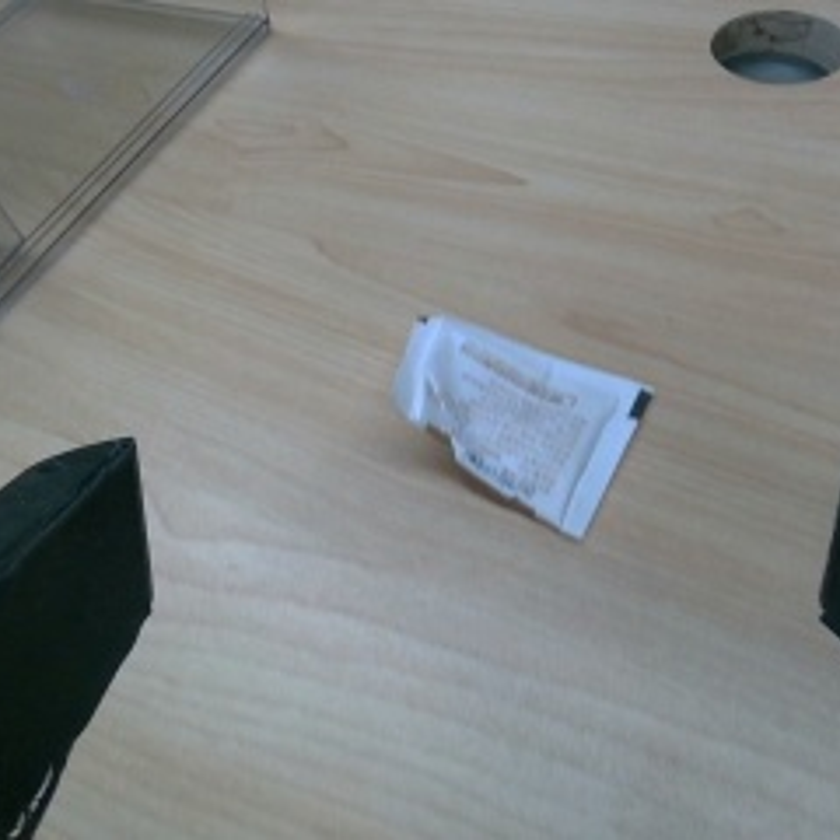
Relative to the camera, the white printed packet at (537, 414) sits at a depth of 20.4 cm.
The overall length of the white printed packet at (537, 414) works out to 6.2 cm.
